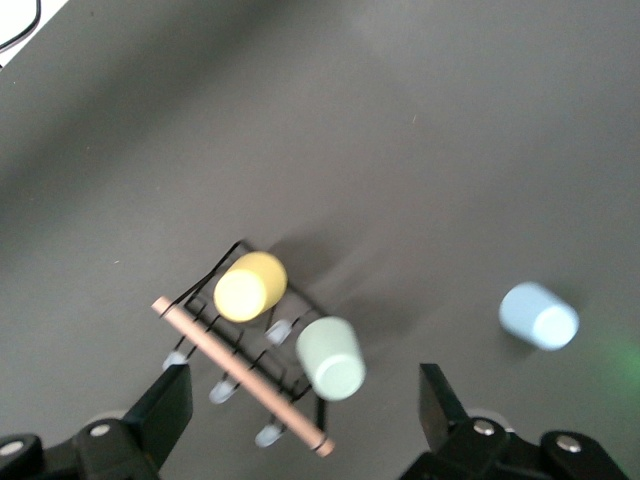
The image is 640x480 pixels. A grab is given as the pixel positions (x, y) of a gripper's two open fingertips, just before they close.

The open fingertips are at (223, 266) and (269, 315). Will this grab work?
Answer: Yes

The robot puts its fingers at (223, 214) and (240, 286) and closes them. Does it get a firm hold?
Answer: No

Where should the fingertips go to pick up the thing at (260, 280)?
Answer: [[219, 268], [278, 308]]

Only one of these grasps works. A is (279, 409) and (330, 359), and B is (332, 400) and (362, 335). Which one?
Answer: B

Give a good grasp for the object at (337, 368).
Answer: [[296, 361], [369, 356]]

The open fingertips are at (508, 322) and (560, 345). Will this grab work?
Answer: Yes

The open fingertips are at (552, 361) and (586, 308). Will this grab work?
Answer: No

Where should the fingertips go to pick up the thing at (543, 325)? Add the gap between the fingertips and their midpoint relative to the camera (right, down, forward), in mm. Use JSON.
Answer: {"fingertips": [[523, 344], [558, 291]], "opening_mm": 88, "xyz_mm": [302, 107, 532]}

